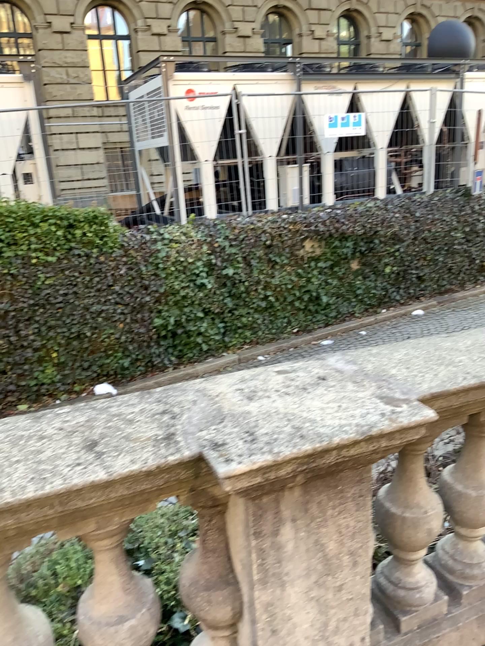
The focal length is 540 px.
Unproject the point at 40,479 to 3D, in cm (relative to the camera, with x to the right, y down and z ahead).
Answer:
(-36, 29, 96)

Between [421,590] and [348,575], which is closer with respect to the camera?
[348,575]

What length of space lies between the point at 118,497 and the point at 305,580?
1.80ft

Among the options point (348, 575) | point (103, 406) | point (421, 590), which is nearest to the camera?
point (103, 406)

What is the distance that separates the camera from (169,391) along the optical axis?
1309 mm

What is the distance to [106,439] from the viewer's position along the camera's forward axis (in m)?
1.08

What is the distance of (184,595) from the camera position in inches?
52.1

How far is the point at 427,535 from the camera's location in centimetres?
167

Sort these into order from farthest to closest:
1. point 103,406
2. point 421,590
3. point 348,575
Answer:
point 421,590, point 348,575, point 103,406

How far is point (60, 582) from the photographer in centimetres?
224

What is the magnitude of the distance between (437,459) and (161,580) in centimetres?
115

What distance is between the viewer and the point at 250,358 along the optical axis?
155cm

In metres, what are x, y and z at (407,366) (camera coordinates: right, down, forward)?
(0.44, 0.13, 1.44)

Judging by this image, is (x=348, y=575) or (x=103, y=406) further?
(x=348, y=575)

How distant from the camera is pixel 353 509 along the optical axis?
4.34ft

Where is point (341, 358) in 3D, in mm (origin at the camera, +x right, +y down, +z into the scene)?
(275, 117, 1482)

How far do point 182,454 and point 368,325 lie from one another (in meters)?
0.93

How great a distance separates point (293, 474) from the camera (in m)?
1.16

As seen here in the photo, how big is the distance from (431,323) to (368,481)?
69 centimetres

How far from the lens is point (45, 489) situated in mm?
950

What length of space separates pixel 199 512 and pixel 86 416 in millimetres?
349

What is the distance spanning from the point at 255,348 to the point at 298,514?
0.56 m
